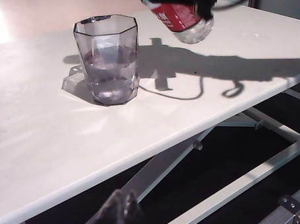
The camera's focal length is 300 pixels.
Prompt: What does the mug at (x=107, y=58) measure across? A rough figure will do.
Response: 3 inches

Prompt: Please estimate the real-world length of the mug at (x=107, y=58), taking its longest visible dimension. A rough figure will do.
Response: 5 inches

